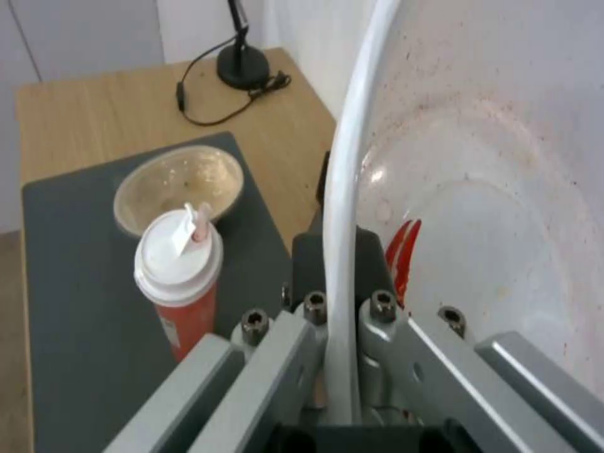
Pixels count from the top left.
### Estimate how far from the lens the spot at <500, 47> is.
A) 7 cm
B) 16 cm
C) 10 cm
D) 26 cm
B

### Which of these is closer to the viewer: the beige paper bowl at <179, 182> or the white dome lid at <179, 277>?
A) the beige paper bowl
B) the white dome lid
B

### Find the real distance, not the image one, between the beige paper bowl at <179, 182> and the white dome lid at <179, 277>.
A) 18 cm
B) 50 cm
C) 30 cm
C

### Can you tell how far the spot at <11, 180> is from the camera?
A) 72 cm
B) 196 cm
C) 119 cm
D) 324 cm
C

